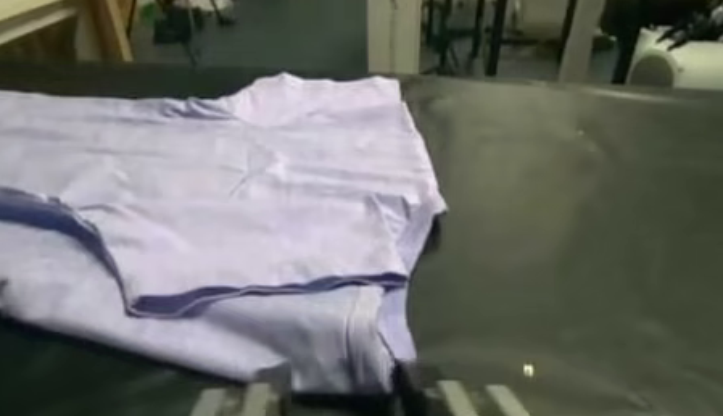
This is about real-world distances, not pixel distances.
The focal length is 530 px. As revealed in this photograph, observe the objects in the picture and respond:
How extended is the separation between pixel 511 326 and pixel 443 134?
0.751 ft

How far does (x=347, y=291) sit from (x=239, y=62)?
3268 millimetres

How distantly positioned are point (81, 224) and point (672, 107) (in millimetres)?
504

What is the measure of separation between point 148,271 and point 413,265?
14.9 centimetres

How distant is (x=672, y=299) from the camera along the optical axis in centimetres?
29.4

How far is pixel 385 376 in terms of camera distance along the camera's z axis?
24.6 centimetres

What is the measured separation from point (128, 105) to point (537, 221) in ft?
1.293

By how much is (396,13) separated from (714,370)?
3.402 ft

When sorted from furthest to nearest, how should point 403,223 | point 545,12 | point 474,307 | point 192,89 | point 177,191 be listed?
point 545,12, point 192,89, point 177,191, point 403,223, point 474,307

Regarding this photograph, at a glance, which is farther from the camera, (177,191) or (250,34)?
(250,34)

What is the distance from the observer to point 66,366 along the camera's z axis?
0.245m

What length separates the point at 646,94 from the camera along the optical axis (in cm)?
53.8

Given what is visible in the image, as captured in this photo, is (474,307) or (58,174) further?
(58,174)

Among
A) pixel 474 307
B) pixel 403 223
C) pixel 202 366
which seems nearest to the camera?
pixel 202 366

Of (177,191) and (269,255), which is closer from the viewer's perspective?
(269,255)

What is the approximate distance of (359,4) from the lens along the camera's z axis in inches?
176.09

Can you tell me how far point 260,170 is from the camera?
15.85 inches

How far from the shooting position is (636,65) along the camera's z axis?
102.28 inches

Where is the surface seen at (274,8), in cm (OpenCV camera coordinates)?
(-71.8, -161.0, 440.5)

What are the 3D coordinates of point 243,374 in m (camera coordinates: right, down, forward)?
(-0.058, 0.082, 0.252)

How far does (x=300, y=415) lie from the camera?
24.1cm

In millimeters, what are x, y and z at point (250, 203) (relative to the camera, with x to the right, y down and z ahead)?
(-76, -2, 356)

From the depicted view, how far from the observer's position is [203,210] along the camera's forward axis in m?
0.340
